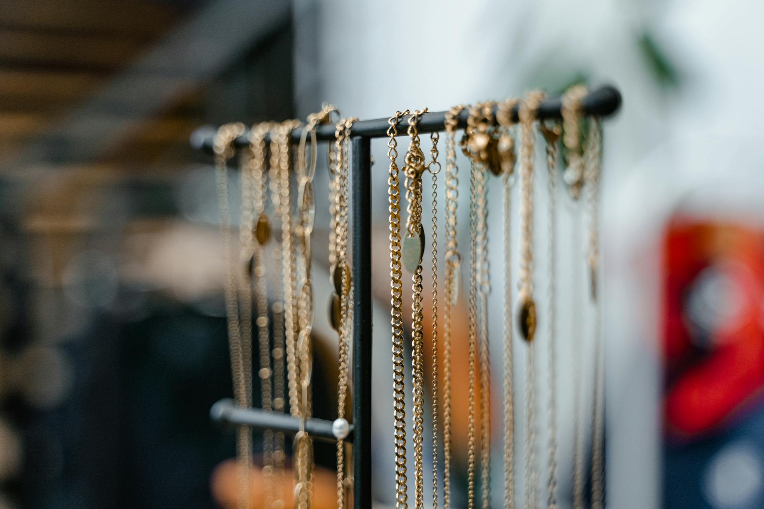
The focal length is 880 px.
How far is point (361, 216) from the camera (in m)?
0.344
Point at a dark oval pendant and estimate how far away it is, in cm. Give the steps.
Position in the image: (527, 319)
Opposite edges: (527, 297), (528, 342)
Apparent size = sqrt((528 - 527)^2 + (342 - 297)^2) = 45 px
Physical size: about 1.5 cm
Depth = focal length * physical size / apparent size = 880 * 1.5 / 45 = 29.3 cm
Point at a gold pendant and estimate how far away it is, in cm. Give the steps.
Position in the image: (413, 251)
Opposite edges: (408, 271), (420, 225)
Apparent size = sqrt((420 - 408)^2 + (271 - 225)^2) = 48 px
Physical size: about 1.7 cm
Depth = focal length * physical size / apparent size = 880 * 1.7 / 48 = 31.2 cm
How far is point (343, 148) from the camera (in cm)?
35.4
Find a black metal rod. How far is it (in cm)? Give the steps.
Position in the image: (435, 119)
Opposite edges: (191, 143), (619, 101)
Apparent size = sqrt((619 - 191)^2 + (143 - 101)^2) = 430 px
Physical size: about 15.3 cm
Depth = focal length * physical size / apparent size = 880 * 15.3 / 430 = 31.3 cm
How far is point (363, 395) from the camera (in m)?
0.349
